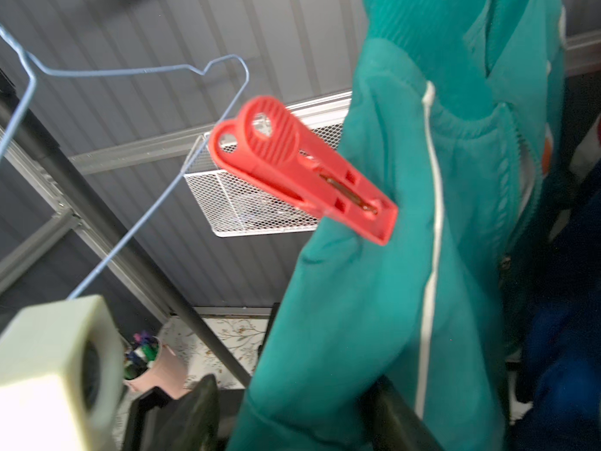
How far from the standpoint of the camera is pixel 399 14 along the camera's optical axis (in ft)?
0.371

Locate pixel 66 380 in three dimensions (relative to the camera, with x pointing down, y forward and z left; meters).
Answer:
(0.034, 0.068, 0.055)

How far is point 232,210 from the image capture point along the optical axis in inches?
16.36

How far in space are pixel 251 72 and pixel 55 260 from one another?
1.907 ft

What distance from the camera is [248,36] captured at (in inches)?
15.04

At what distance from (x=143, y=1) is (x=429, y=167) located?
0.447m

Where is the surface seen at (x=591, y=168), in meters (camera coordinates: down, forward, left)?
(-0.043, 0.237, -0.234)

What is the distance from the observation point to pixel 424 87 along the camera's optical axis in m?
0.115

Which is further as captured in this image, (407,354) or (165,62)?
(165,62)

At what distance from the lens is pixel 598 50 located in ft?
1.035

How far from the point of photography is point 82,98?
0.497 meters

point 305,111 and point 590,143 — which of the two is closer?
point 590,143

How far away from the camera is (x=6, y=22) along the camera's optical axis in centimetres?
43.8

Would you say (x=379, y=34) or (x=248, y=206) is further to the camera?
(x=248, y=206)

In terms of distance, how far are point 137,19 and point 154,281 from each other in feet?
1.094

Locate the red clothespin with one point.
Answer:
(299, 167)

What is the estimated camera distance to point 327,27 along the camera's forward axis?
0.359m

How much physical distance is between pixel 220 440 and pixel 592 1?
0.481 metres
